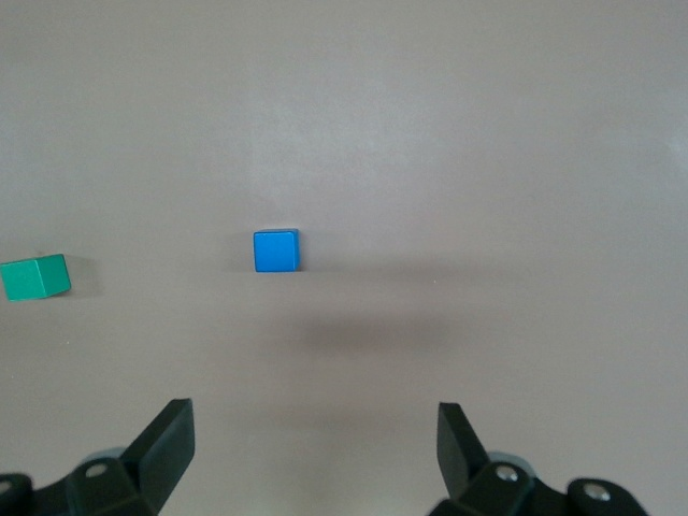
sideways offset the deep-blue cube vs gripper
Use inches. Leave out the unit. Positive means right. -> -2.8
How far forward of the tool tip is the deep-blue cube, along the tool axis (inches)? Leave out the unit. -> 13.9
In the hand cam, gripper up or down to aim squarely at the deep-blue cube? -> up
